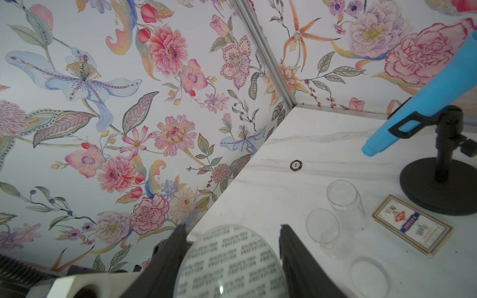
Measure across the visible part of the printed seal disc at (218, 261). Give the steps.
Physical span ≈ 4.6 cm
Edge pixels: (182, 261), (279, 261)
Span in pixels = 279 − 182 = 97 px
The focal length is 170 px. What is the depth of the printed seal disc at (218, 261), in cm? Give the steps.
Depth = focal length × physical span ÷ span in pixels = 170 × 4.6 ÷ 97 = 8.1 cm
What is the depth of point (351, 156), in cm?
47.0
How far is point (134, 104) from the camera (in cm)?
53.0
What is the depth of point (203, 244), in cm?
8.2
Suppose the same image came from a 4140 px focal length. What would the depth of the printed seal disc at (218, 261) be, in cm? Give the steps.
Depth = focal length × physical span ÷ span in pixels = 4140 × 4.6 ÷ 97 = 196.3 cm
